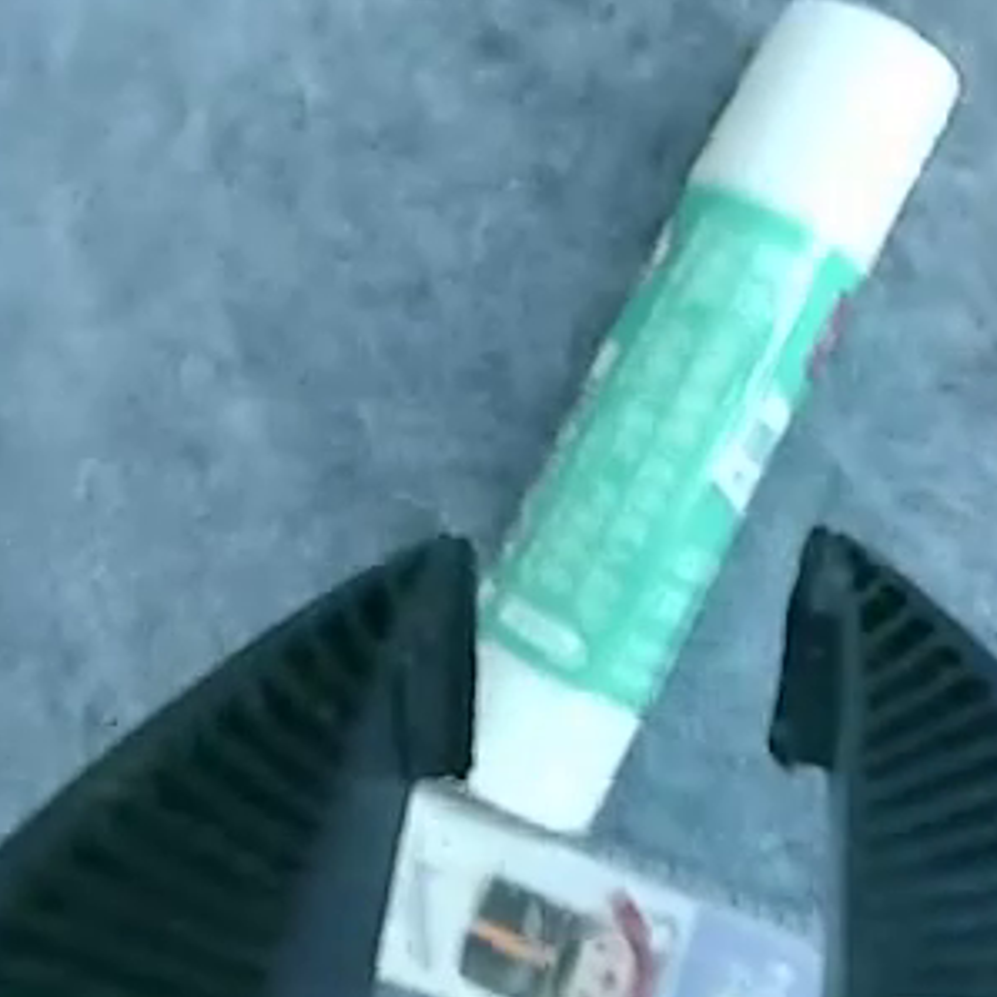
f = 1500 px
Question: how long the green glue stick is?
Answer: 0.082 m

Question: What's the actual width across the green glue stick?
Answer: 0.019 m

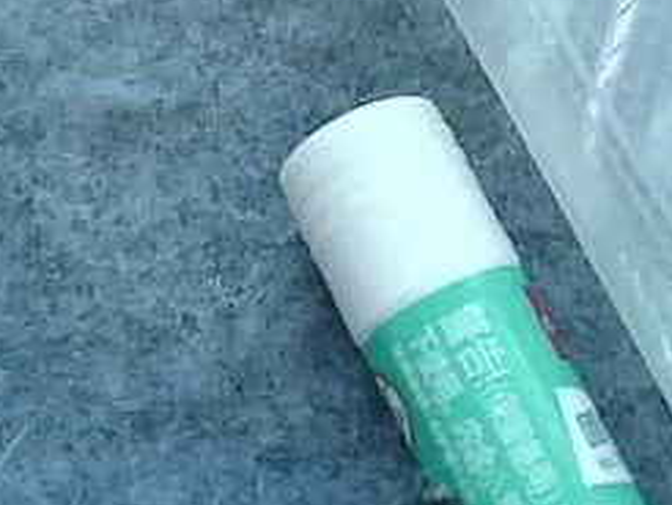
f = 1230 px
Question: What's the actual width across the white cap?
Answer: 0.020 m

